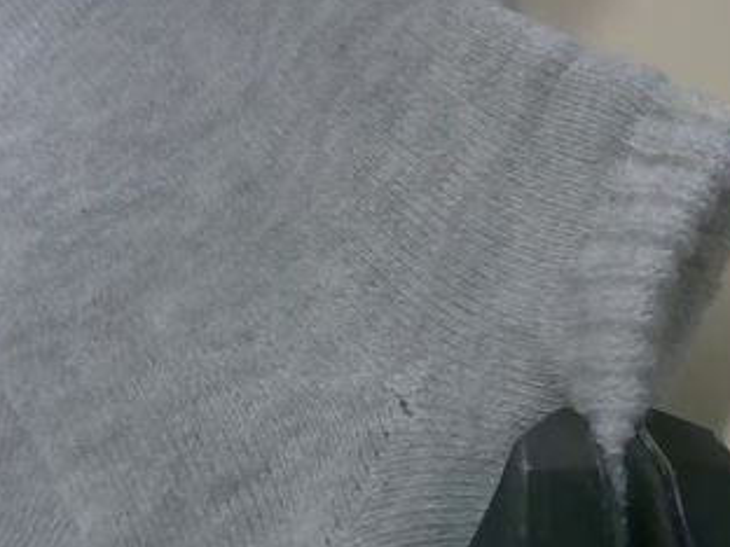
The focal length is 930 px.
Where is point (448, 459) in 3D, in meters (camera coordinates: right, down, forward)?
(0.008, 0.019, 0.093)

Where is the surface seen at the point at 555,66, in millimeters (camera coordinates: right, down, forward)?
(22, -24, 105)

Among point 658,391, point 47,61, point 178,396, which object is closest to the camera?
point 658,391

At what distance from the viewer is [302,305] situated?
4.39 inches

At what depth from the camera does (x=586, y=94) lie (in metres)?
0.102

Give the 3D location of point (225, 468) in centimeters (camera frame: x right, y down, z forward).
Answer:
(-1.5, 2.2, 10.3)

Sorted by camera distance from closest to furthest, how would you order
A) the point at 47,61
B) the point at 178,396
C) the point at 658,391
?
1. the point at 658,391
2. the point at 178,396
3. the point at 47,61

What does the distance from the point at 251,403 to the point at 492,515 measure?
0.136 ft

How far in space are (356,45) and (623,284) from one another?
5.3 cm

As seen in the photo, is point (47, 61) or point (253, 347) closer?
point (253, 347)

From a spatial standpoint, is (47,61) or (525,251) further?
(47,61)

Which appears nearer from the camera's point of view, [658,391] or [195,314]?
[658,391]

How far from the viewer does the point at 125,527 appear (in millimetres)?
103

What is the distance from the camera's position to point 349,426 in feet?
0.330

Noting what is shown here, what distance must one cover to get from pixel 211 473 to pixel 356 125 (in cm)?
4.6

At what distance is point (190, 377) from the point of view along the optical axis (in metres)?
0.111

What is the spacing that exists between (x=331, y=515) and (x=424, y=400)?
0.015 m

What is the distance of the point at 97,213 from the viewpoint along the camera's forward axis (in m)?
0.128

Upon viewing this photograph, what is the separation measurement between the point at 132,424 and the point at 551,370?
0.163 feet

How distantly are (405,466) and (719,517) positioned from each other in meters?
0.036

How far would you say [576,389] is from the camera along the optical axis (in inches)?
3.42

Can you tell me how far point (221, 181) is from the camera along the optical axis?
12.4 cm

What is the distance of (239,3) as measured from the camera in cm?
13.8
